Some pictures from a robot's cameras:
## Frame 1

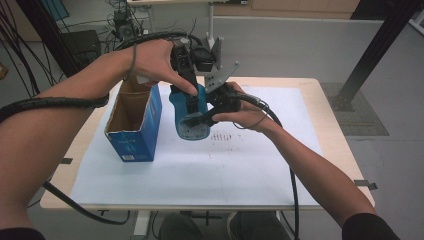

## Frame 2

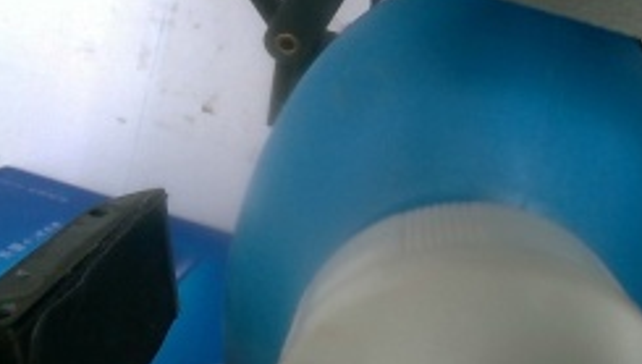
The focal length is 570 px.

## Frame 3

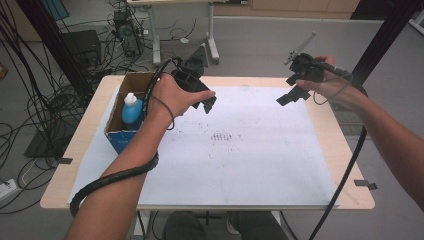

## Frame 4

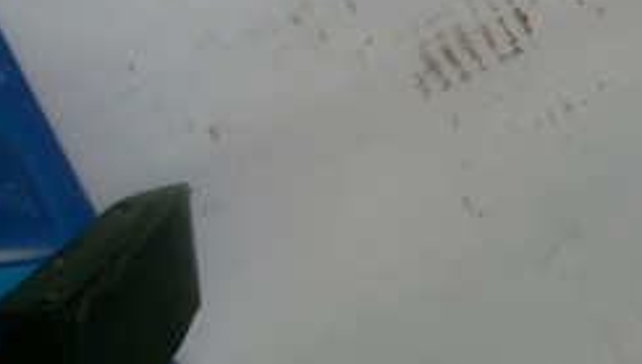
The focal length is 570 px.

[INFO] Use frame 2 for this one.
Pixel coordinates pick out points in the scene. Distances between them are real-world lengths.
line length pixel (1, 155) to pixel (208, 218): 14.5 centimetres
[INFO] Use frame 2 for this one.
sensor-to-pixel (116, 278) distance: 8.3 centimetres
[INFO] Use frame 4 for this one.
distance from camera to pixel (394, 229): 31.1 centimetres
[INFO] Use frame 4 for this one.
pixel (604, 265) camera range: 30.3 centimetres
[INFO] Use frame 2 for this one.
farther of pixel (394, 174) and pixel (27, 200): pixel (27, 200)
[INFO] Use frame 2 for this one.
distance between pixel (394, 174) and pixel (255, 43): 29.8 centimetres
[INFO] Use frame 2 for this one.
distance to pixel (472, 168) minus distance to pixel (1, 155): -32.5 centimetres
